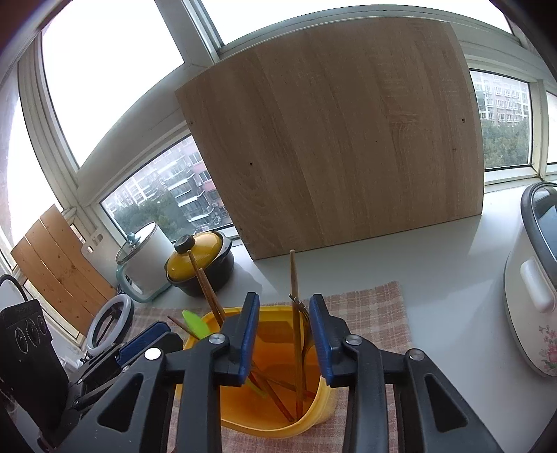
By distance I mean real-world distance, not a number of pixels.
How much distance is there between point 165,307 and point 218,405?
0.522 metres

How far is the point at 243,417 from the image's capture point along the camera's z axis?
18.4 cm

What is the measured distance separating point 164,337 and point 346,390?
8.82 inches

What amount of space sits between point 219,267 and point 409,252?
0.373 meters

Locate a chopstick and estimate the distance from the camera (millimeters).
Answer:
(296, 313), 170 millimeters

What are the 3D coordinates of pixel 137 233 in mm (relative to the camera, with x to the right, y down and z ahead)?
(-435, -27, 550)

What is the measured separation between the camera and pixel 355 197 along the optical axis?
36.6cm

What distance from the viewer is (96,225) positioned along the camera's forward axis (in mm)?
611

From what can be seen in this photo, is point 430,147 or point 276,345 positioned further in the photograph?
point 430,147

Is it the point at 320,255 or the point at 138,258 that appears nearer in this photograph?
the point at 320,255

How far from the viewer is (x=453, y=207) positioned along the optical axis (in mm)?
327

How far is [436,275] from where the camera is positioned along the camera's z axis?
281mm

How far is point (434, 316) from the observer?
0.235 m

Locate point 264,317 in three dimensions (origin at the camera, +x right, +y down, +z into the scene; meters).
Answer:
(-0.015, 0.075, 0.204)

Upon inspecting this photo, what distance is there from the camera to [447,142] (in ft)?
0.867

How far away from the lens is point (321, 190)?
37.3 centimetres

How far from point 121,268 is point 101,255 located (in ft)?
1.115

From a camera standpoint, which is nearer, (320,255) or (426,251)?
(426,251)
